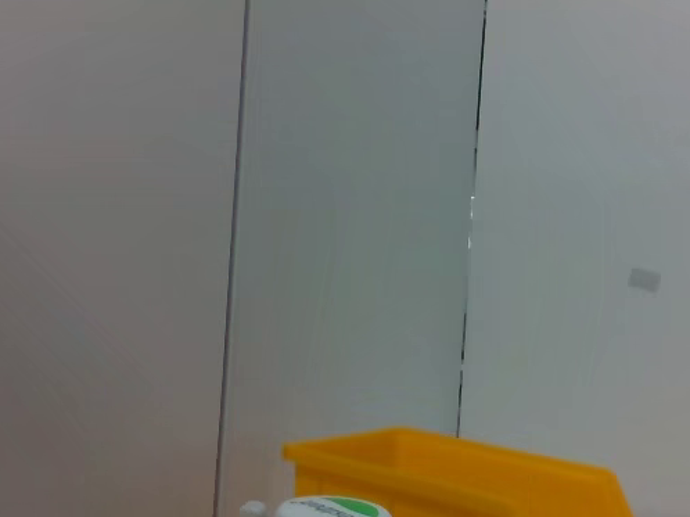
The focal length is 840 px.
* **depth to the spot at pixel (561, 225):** 96 cm
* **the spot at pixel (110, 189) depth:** 57 cm
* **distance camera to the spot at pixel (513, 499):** 62 cm
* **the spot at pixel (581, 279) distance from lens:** 95 cm
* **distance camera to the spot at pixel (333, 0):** 76 cm
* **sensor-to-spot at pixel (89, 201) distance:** 55 cm
